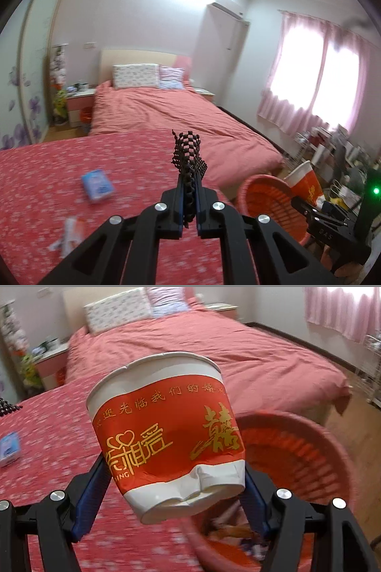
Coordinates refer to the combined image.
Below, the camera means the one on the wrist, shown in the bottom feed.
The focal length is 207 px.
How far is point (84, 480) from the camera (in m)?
0.083
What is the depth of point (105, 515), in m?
0.208
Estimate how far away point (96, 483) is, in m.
0.086
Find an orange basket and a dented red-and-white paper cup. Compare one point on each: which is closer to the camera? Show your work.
Orange basket: at (305, 451), depth ≈ 29.9 cm
Dented red-and-white paper cup: at (166, 431), depth ≈ 8.8 cm
Depths: 8.8 < 29.9
Answer: dented red-and-white paper cup
